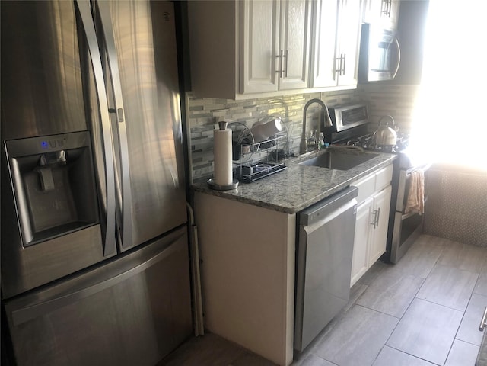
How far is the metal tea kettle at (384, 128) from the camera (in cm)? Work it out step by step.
Edge pixels: (386, 115), (385, 146)
Real size ≈ 24.4 cm
Apparent size = √((386 - 385)² + (146 - 115)²) = 31 px
Focal length ≈ 390 px
Depth = focal length × real size / apparent size = 390 × 24.4 / 31 = 307.0 cm
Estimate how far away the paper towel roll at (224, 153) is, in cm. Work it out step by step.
Edge pixels: (223, 129), (223, 185)
Real size ≈ 29.0 cm
Apparent size = 185 - 129 = 56 px
Depth = focal length × real size / apparent size = 390 × 29.0 / 56 = 202.0 cm
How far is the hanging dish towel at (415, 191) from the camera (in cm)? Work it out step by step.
Edge pixels: (416, 169), (414, 213)
Real size ≈ 34.1 cm
Apparent size = √((416 - 414)² + (213 - 169)²) = 44 px
Depth = focal length × real size / apparent size = 390 × 34.1 / 44 = 302.2 cm
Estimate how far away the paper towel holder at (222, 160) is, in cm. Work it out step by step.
Edge pixels: (219, 121), (228, 190)
Real size ≈ 36.7 cm
Apparent size = √((228 - 219)² + (190 - 121)²) = 70 px
Depth = focal length × real size / apparent size = 390 × 36.7 / 70 = 204.5 cm
